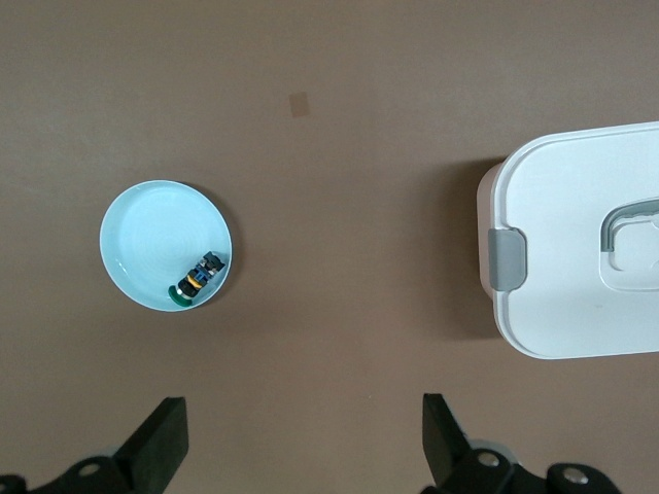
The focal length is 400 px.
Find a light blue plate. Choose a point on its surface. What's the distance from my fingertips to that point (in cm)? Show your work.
Where the fingertips would meet: pixel (307, 402), depth ≈ 16.4 cm
Light blue plate: pixel (159, 228), depth ≈ 55.8 cm
Ahead = object depth - fingertip depth = 55.8 - 16.4 = 39.4 cm
Right of the fingertips ≈ -23.3 cm
Down from the fingertips ≈ -9.4 cm
Total distance = sqrt(ahead^2 + right^2 + down^2) = sqrt(39.4^2 + (-23.3)^2 + (-9.4)^2) = 46.7 cm
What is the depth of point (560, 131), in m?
0.526
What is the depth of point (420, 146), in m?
0.534
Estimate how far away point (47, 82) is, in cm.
52.9
